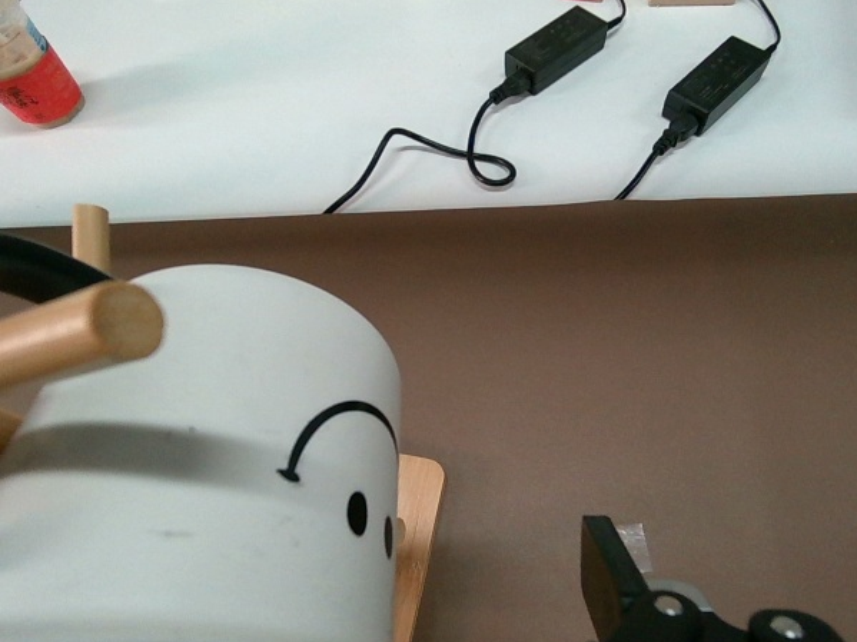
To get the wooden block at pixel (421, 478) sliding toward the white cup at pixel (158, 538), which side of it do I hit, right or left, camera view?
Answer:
right
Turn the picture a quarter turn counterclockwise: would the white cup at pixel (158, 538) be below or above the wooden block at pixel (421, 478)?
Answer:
below
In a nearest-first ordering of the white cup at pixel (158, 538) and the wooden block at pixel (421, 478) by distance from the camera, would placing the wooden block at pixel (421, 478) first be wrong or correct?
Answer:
wrong
